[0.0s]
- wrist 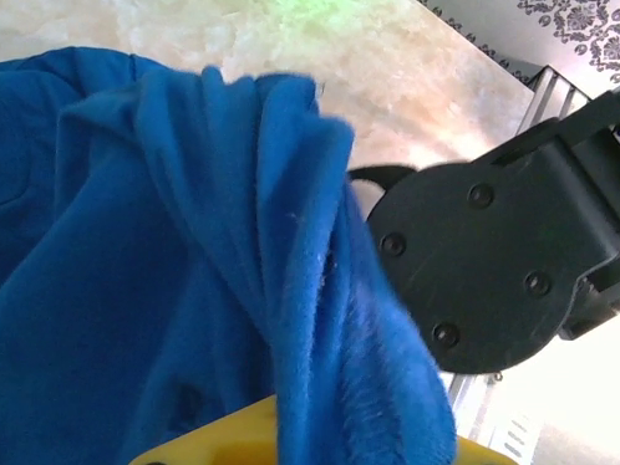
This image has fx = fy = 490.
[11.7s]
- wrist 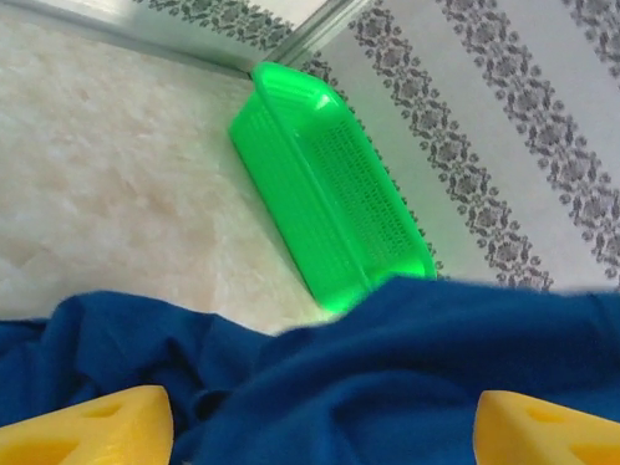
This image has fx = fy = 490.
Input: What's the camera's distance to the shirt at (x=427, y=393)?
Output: The shirt at (x=427, y=393) sits about 18.4 cm away.
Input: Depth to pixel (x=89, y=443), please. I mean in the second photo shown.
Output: 7.0 cm, roughly.
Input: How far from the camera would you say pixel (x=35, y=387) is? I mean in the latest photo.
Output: Approximately 30.7 cm.
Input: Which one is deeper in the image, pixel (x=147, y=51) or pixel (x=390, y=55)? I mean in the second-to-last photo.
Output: Pixel (x=390, y=55) sits farther back.
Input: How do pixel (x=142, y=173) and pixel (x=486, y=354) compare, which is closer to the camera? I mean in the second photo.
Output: Should be pixel (x=486, y=354).
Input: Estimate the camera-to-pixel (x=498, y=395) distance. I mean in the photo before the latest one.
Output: It's roughly 40.7 cm from the lens.
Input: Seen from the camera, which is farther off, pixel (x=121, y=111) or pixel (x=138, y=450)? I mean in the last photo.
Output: Pixel (x=121, y=111).
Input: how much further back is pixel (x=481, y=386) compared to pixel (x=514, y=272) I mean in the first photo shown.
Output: About 27.9 cm.
